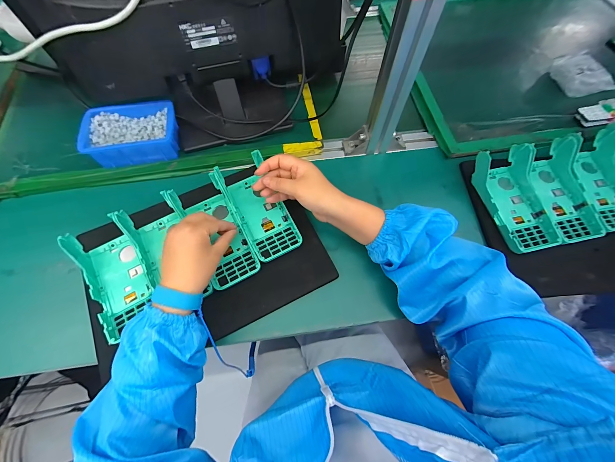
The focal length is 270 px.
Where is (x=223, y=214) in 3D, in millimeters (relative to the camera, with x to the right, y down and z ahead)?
(-140, -27, 450)

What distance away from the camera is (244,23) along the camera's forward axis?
403 millimetres

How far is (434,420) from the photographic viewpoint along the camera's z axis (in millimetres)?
236

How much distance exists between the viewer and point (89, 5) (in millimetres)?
349

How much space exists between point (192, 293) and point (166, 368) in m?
0.08

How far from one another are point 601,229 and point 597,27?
23.12 inches

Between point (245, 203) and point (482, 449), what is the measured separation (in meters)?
0.40

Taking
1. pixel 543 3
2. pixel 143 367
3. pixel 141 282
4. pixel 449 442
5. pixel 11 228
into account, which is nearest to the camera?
pixel 449 442

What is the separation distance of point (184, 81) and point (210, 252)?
308 millimetres

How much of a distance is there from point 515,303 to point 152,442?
0.43m

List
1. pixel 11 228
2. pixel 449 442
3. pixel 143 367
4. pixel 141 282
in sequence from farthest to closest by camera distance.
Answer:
pixel 11 228, pixel 141 282, pixel 143 367, pixel 449 442

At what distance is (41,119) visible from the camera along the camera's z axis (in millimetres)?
521

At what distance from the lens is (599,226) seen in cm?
43.1

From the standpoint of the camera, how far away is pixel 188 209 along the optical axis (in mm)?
445

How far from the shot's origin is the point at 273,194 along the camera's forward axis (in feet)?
1.34

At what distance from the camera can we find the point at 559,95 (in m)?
0.56

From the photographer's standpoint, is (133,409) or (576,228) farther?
(576,228)

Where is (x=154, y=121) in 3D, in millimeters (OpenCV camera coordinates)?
(-273, -195, 480)

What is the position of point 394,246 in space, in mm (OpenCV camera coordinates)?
(116, 20, 360)

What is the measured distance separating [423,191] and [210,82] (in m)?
0.41

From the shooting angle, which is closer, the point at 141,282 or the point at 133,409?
the point at 133,409

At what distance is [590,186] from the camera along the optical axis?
45.7 centimetres
